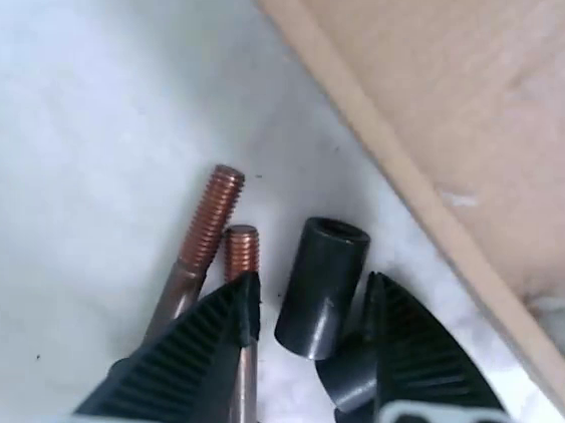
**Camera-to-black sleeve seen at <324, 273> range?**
4.5 in

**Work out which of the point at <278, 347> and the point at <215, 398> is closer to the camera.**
The point at <215, 398>

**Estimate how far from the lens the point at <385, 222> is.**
4.8 in

